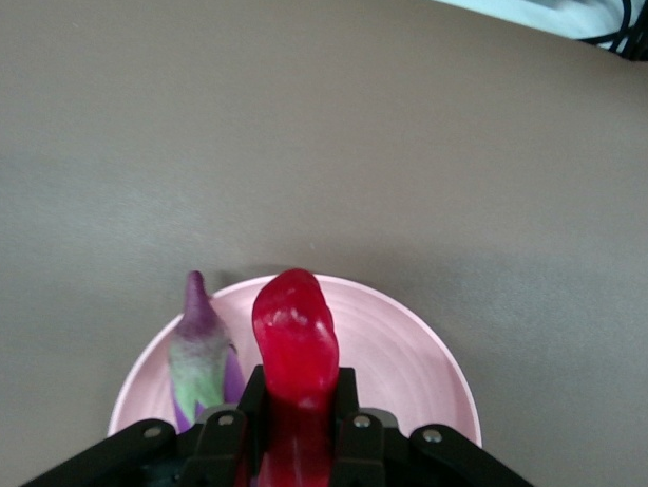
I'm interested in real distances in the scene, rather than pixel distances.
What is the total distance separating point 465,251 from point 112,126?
0.225m

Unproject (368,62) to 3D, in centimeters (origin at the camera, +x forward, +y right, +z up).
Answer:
(25.1, 2.7, 11.0)

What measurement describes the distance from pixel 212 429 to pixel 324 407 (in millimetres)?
34

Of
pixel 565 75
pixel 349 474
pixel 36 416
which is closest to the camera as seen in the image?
pixel 349 474

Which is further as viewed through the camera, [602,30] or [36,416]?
[602,30]

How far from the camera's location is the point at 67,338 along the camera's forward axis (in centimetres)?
23.8

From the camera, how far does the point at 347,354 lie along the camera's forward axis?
0.239m

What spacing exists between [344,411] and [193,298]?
0.373 ft

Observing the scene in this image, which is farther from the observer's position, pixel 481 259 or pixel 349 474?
pixel 481 259

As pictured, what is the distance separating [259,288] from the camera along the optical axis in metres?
0.231

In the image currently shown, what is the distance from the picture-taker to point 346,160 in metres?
0.248

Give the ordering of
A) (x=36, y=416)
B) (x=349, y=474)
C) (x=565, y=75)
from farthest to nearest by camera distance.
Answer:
(x=565, y=75) > (x=36, y=416) > (x=349, y=474)

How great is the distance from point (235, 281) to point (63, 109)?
14.2 centimetres

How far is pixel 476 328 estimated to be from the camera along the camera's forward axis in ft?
0.818

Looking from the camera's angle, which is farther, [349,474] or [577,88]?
[577,88]

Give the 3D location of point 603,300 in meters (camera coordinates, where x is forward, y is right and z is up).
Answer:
(0.254, 0.177, -0.036)

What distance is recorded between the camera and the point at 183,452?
0.109m

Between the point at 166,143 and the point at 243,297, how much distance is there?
0.336ft

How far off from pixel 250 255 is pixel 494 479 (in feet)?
0.589

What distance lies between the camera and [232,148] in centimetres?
24.5

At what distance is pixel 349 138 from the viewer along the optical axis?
0.816 feet

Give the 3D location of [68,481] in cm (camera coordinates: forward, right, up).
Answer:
(9.0, -5.7, -5.3)

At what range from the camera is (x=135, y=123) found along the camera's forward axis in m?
0.243
